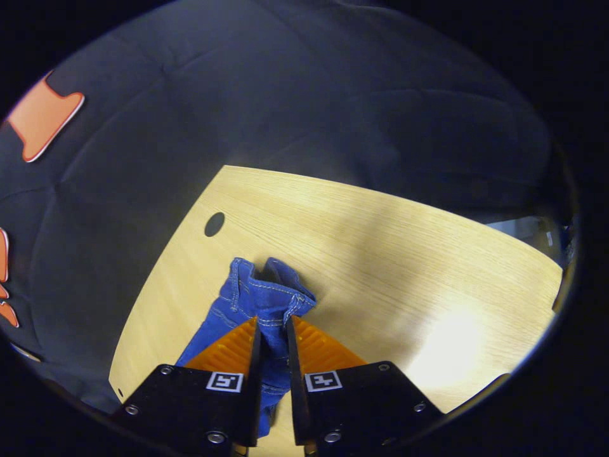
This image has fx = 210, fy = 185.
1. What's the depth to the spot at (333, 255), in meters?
0.207 meters or so.
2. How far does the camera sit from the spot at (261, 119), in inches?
The spot at (261, 119) sits about 15.4 inches away.
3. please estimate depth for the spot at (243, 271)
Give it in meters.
0.194 meters, roughly.
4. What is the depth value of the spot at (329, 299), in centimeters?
I'd say 18.2 centimeters.
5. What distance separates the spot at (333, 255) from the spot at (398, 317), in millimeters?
About 97 millimeters, straight-line.
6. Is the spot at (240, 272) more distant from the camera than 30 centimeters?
No
